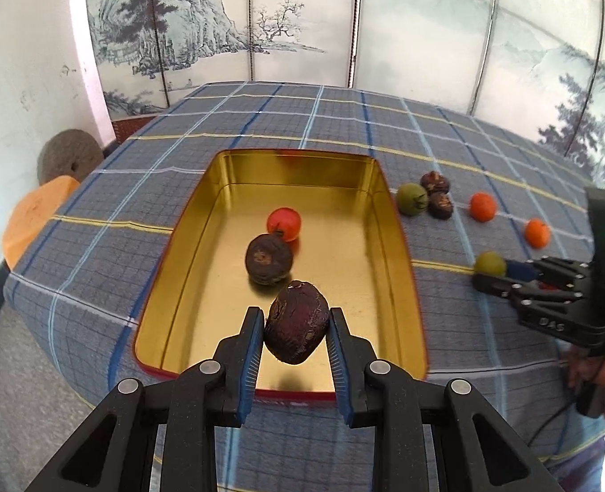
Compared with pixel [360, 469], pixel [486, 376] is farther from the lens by 1.3 inches.
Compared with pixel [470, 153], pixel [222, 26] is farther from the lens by 18.2 inches.
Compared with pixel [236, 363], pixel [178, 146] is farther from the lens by 12.1 inches.
